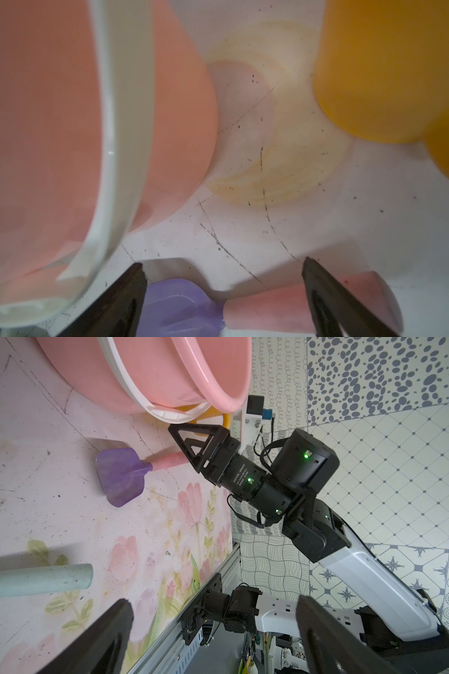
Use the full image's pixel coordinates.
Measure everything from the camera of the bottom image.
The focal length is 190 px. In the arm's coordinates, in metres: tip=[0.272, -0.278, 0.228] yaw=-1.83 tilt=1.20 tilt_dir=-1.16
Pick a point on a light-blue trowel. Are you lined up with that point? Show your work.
Light-blue trowel: pixel (22, 581)
Where the gripper would land if lowered straight down: (40, 573)
Offset right in the picture ~ -0.012 m
Offset up in the picture ~ -0.005 m
Picture right, in the arm's axes = (cos(yaw), sin(yaw)) = (cos(-1.83), sin(-1.83)) = (-0.256, -0.967)
Picture up, in the arm's axes = (-sin(yaw), cos(yaw)) = (0.967, -0.256)
Move = offset right * picture right + offset up * picture up = -0.012 * (-0.256, -0.967) + (-0.005) * (0.967, -0.256) = (-0.002, 0.013) m
New position = tip + move = (0.272, -0.278) + (-0.002, 0.013) = (0.270, -0.265) m
Distance to move = sqrt((-0.002)**2 + 0.013**2) = 0.013 m
Lined up (within 0.02 m)? 0.013 < 0.02, so yes
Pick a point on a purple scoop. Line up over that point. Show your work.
Purple scoop: pixel (120, 477)
Where the gripper would land if lowered straight down: (40, 573)
Offset right in the picture ~ 0.086 m
Offset up in the picture ~ 0.110 m
Picture right, in the arm's axes = (cos(yaw), sin(yaw)) = (cos(-1.83), sin(-1.83)) = (-0.256, -0.967)
Picture up, in the arm's axes = (-sin(yaw), cos(yaw)) = (0.967, -0.256)
Move = offset right * picture right + offset up * picture up = 0.086 * (-0.256, -0.967) + 0.110 * (0.967, -0.256) = (0.084, -0.111) m
New position = tip + move = (0.272, -0.278) + (0.084, -0.111) = (0.356, -0.389) m
Distance to move = sqrt(0.084**2 + (-0.111)**2) = 0.139 m
Lined up to begin with (within 0.02 m)? 0.139 >= 0.02, so no
